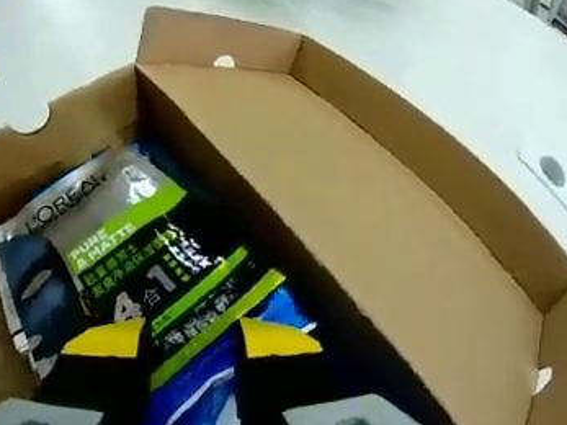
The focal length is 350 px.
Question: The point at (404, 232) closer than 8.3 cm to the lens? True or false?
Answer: False.

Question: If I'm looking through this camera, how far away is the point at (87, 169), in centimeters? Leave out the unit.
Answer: 20.0

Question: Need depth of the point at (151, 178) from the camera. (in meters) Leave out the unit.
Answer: 0.192

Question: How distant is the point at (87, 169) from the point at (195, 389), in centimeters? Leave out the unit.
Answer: 16.2

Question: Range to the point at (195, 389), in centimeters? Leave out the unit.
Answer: 11.5

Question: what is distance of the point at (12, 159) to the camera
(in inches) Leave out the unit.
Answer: 6.4

